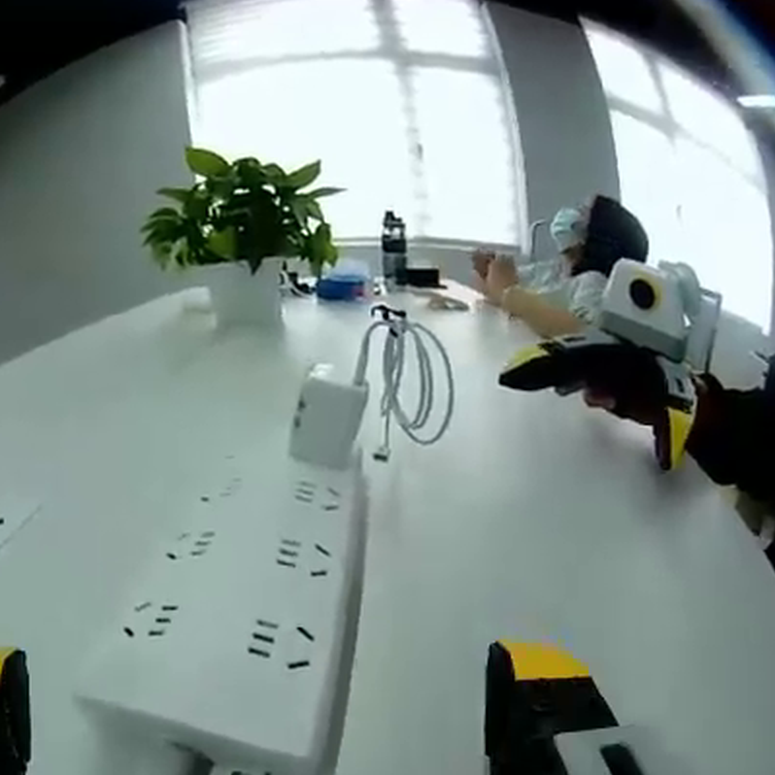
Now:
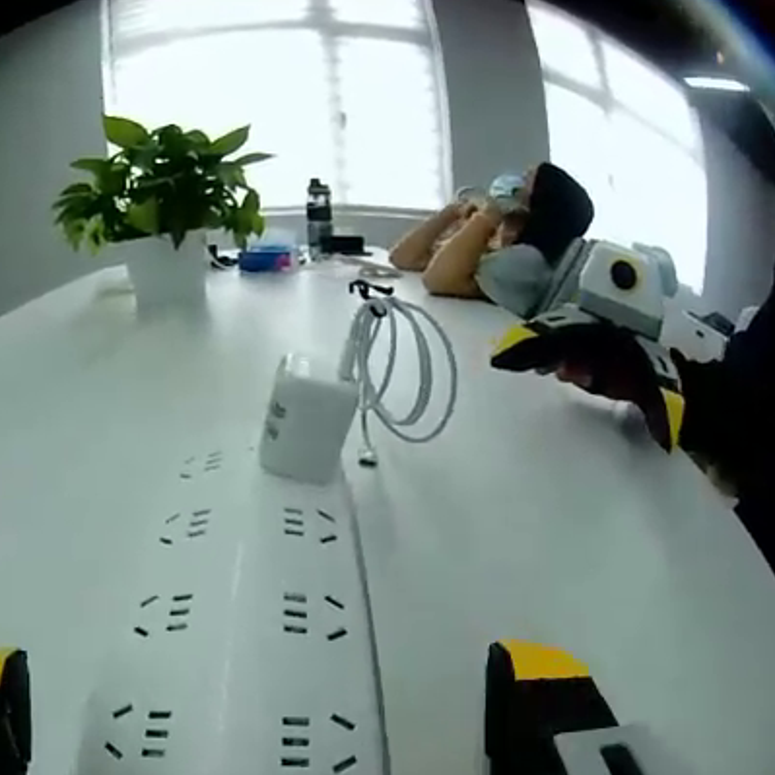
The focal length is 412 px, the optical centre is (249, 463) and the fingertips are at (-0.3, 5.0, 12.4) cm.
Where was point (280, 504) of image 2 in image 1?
[297, 478]
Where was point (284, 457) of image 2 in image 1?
[304, 443]
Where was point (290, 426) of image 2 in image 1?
[308, 418]
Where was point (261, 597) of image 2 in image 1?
[265, 539]
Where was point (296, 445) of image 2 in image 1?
[313, 434]
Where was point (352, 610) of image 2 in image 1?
[335, 558]
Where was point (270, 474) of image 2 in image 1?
[295, 458]
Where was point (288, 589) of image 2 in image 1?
[286, 536]
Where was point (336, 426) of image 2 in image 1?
[348, 421]
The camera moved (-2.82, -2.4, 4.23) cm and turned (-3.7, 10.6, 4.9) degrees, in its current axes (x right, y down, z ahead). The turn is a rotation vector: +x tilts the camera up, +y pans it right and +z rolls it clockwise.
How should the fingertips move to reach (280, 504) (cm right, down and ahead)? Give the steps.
In image 1: (297, 478)
Lens distortion: small
With the camera's turn undone = (297, 478) rotated by (3.7, -10.6, -4.9) degrees = (221, 450)
Disparity in x = 221 − 280 = -59 px
Pixels from centre = 221 − 249 = -28 px
Depth = (focal length × move right − pixels from centre × move ahead) / disparity = (412 × (-2.82) − (-28) × 4.23) / (-59) = (-1161.84 − (-118.44)) / (-59) = -1043.4 / (-59) = 17.7 cm
Right of the camera = (x − centre x) × depth / focal length = (280 − 249) × 17.7 / 412 = 1.3 cm
Down from the camera = (y − centre y) × depth / focal length = (504 − 463) × 17.7 / 412 = 1.8 cm
From the fingertips = (right, down, depth) − fingertips = (1.3, 1.8, 17.7) − (-0.3, 5.0, 12.4) = (1.6, -3.2, 5.3) cm
Between the fingers? no
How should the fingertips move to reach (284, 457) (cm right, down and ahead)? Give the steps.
In image 1: (304, 443)
Lens distortion: small
With the camera's turn undone = (304, 443) rotated by (3.7, -10.6, -4.9) degrees = (225, 415)
Disparity in x = 225 − 284 = -59 px
Pixels from centre = 225 − 249 = -24 px
Depth = (focal length × move right − pixels from centre × move ahead) / disparity = (412 × (-2.82) − (-24) × 4.23) / (-59) = (-1161.84 − (-101.52)) / (-59) = -1060.32 / (-59) = 18.0 cm
Right of the camera = (x − centre x) × depth / focal length = (284 − 249) × 18.0 / 412 = 1.5 cm
Down from the camera = (y − centre y) × depth / focal length = (457 − 463) × 18.0 / 412 = -0.3 cm
From the fingertips = (right, down, depth) − fingertips = (1.5, -0.3, 18.0) − (-0.3, 5.0, 12.4) = (1.8, -5.3, 5.6) cm
Between the fingers? no
